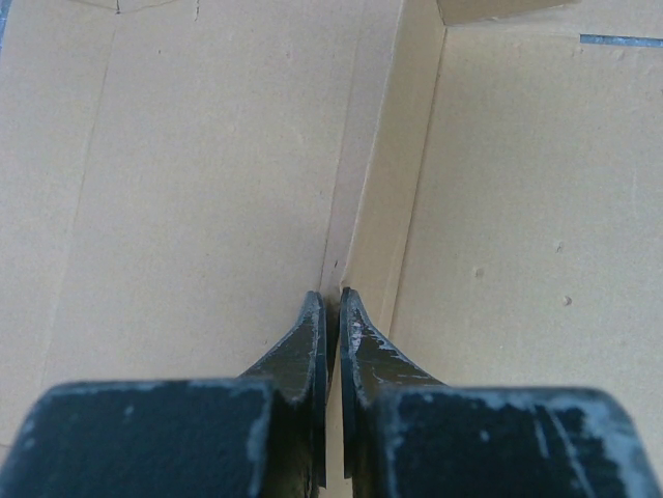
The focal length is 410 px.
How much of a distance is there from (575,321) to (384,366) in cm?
12.9

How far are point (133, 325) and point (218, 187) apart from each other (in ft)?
0.264

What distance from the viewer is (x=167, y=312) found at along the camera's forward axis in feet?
0.643

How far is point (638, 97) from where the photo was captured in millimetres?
171

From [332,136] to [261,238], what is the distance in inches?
2.23

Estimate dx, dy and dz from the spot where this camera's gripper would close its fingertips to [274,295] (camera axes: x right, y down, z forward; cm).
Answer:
(-2.7, 0.2, 3.6)

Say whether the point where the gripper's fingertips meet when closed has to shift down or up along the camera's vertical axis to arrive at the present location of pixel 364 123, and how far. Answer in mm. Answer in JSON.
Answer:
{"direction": "up", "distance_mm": 73}

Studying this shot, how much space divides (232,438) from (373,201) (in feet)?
0.455

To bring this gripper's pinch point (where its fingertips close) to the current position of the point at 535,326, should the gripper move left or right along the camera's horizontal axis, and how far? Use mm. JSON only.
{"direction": "right", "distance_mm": 88}

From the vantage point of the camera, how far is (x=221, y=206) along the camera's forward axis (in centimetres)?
19.4

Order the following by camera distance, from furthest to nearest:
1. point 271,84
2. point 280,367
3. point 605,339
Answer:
point 271,84, point 605,339, point 280,367

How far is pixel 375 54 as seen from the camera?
0.578 ft

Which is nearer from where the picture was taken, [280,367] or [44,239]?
[280,367]

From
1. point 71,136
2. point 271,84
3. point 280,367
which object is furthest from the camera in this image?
point 71,136

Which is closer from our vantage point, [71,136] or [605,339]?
[605,339]

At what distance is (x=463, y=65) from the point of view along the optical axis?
0.187m

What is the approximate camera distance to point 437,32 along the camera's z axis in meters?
0.188

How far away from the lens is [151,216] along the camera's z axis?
201mm

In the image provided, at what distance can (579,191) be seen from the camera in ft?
0.568

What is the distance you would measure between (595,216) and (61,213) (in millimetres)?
260

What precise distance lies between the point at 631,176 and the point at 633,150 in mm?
11

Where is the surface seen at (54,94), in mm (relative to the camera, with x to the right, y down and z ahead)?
(-155, -84, 218)

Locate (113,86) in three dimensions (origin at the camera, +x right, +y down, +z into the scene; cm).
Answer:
(-11.9, -8.5, 21.2)

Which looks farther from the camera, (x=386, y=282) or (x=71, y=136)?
(x=71, y=136)

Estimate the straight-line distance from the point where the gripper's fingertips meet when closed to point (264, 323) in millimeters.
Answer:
49

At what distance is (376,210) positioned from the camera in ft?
0.541

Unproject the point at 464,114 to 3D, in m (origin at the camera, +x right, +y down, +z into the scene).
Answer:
(0.058, -0.061, 0.185)
